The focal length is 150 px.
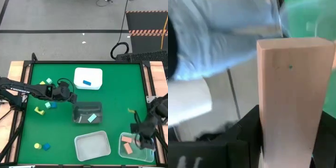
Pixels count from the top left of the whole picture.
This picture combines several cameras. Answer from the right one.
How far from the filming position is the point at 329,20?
211mm

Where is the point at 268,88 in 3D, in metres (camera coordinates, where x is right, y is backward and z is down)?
(0.007, -0.066, 0.002)

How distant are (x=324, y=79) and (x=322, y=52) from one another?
0.042 ft

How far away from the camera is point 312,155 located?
83 millimetres

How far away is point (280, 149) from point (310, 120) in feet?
0.080

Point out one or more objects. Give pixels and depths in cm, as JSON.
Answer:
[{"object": "salmon pink bar", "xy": [292, 97], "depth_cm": 6.8}]

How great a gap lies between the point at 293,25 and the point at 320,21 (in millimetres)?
50

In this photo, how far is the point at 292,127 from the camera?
76 millimetres

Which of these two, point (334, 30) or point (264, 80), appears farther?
point (334, 30)

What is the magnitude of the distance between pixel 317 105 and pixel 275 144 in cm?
3.1

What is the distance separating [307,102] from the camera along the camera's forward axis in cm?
6.9

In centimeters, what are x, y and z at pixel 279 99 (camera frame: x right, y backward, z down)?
(1.3, -6.8, 0.7)

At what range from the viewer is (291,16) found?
0.847 ft

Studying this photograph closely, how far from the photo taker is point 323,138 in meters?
0.069

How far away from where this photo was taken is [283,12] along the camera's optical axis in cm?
26.9

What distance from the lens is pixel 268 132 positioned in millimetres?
77

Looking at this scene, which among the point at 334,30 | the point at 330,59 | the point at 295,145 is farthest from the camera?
the point at 334,30

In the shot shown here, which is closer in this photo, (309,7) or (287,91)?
(287,91)
